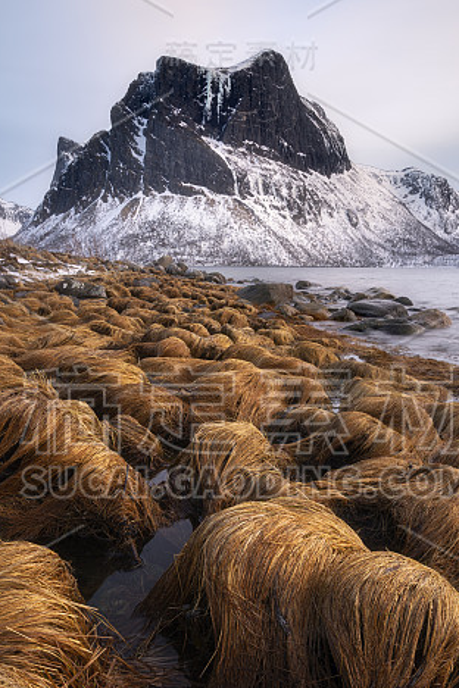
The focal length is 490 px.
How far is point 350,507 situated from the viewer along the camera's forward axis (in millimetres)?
3762

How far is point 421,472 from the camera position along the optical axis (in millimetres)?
4018

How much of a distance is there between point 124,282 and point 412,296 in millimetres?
23229

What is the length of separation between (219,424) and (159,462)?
28.3 inches

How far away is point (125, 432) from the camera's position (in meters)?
4.80

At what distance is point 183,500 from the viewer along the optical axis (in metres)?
3.94

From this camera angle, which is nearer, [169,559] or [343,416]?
[169,559]

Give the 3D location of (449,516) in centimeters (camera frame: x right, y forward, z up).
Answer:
(163, 344, -128)

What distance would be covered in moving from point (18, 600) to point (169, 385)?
181 inches

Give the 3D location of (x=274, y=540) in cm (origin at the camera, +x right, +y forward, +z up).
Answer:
(24, 252, -107)

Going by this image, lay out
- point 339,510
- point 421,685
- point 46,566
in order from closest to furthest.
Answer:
point 421,685
point 46,566
point 339,510

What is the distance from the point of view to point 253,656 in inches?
85.5

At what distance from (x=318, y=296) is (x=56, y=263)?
64.8 feet

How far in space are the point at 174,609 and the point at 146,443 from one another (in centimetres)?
231

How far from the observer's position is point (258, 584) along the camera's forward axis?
236cm

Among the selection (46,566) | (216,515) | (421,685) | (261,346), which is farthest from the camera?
(261,346)

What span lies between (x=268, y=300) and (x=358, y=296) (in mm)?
10986

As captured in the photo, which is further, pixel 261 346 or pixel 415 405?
pixel 261 346

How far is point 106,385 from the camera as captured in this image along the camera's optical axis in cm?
570

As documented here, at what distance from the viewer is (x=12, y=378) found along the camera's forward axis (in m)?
5.09

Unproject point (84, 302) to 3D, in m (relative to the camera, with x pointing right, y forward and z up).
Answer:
(-5.30, 18.80, 1.38)

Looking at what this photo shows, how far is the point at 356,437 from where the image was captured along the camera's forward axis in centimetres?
523

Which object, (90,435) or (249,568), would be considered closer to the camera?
(249,568)
